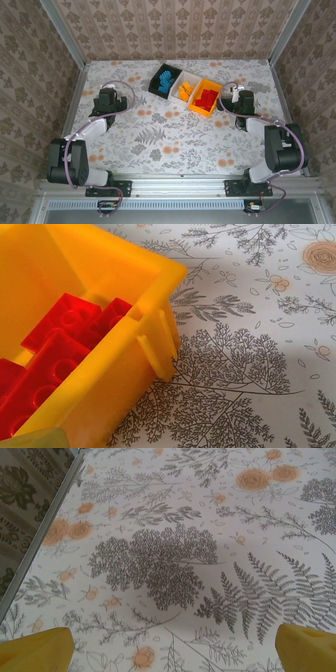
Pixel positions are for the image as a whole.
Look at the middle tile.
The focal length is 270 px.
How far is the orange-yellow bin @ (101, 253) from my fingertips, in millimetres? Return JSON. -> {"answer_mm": 119}
